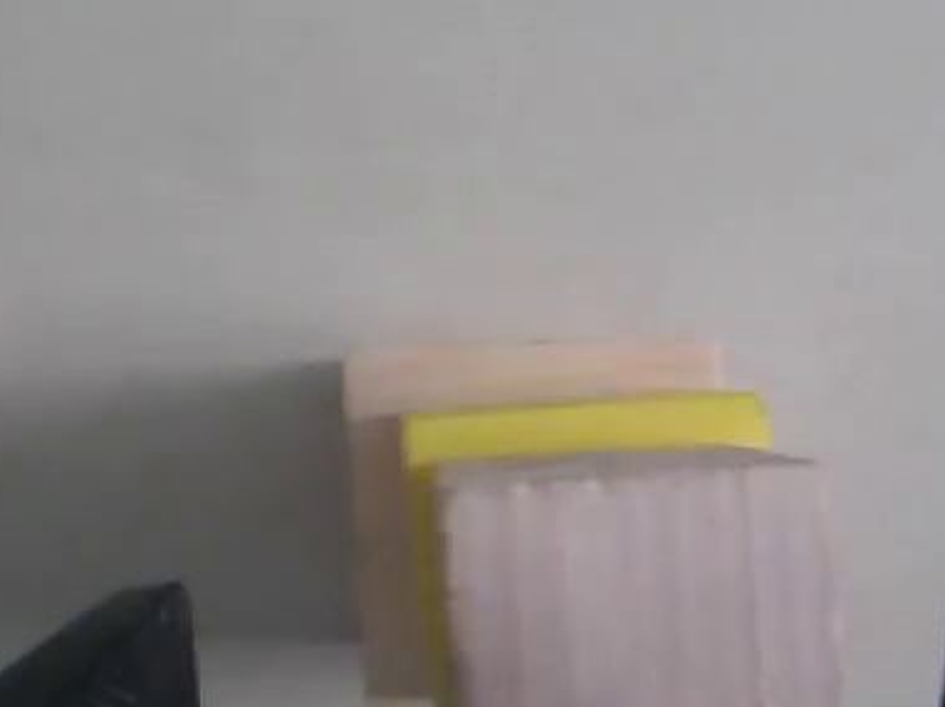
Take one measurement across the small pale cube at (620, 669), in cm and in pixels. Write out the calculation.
True span: about 4.7 cm
Opposite edges: (459, 683), (839, 652)
Apparent span = sqrt((839 - 459)^2 + (683 - 652)^2) = 381 px
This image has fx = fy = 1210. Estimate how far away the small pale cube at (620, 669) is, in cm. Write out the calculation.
Distance from the camera = focal length * true span / apparent span = 1210 * 4.7 / 381 = 14.9 cm
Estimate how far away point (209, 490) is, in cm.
32.4
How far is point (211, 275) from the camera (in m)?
0.32
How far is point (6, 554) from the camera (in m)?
0.32
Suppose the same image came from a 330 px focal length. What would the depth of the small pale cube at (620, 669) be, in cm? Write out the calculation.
Distance from the camera = focal length * true span / apparent span = 330 * 4.7 / 381 = 4.1 cm
